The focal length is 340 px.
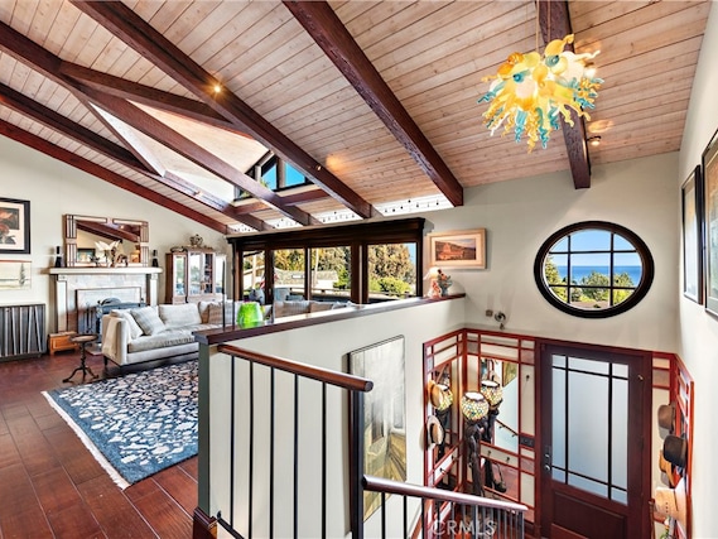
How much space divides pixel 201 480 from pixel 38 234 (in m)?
6.50

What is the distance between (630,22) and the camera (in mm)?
2270

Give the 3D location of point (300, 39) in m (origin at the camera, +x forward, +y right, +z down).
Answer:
(2.72, -0.47, -1.86)

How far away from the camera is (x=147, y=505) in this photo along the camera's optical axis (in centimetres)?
213

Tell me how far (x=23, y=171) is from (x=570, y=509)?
958cm

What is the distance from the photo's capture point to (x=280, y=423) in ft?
7.47

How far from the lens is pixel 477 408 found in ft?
13.0

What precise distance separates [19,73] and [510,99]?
586cm

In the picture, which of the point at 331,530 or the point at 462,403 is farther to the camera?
the point at 462,403

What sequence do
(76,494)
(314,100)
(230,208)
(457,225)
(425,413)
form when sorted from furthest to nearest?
(230,208)
(457,225)
(425,413)
(314,100)
(76,494)

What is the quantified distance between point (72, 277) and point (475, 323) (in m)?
7.10

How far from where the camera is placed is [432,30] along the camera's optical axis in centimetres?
252

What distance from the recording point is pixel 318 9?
228cm

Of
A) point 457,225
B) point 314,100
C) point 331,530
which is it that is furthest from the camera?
point 457,225

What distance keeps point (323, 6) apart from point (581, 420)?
15.9 feet

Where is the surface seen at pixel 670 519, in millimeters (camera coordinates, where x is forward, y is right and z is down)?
(3142, 2859, 2294)

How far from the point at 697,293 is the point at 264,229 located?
6.78 meters

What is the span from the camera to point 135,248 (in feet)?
23.3

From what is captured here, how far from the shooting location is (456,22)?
7.99 feet

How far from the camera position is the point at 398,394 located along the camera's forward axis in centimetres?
347

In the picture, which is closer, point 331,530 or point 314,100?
point 331,530

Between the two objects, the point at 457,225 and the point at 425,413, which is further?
the point at 457,225

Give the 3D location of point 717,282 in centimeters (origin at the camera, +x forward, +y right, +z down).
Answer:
(169, 177, 6)
